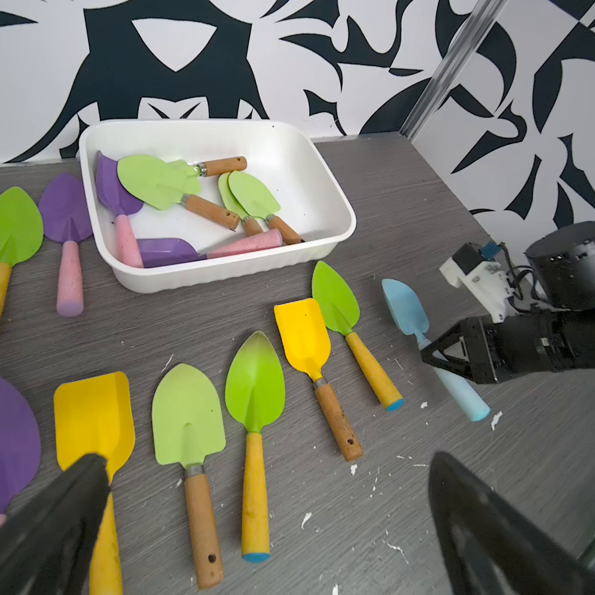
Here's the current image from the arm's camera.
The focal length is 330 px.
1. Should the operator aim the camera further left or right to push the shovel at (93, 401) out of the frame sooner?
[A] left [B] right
[B] right
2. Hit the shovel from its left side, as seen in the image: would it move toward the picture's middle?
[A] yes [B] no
[A] yes
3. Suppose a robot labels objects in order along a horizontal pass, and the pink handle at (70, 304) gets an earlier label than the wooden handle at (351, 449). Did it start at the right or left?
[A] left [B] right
[A] left
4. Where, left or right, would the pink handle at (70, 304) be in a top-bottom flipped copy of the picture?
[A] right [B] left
[B] left
